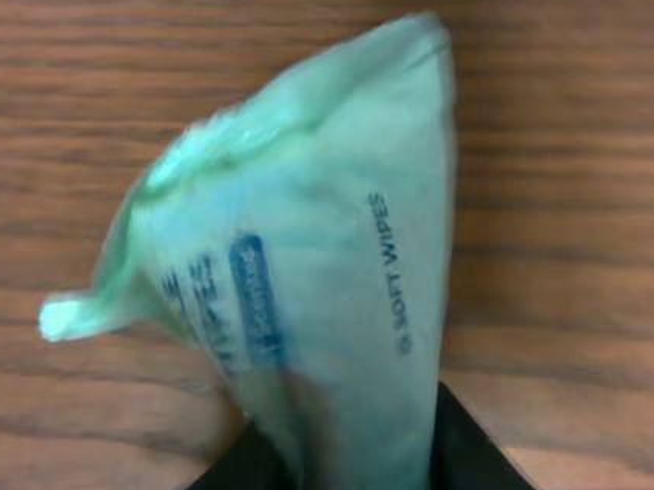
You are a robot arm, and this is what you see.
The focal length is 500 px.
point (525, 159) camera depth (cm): 12.2
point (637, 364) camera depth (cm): 12.0
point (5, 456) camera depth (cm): 12.7
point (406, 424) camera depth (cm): 7.6
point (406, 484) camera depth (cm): 7.8
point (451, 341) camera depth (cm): 12.2
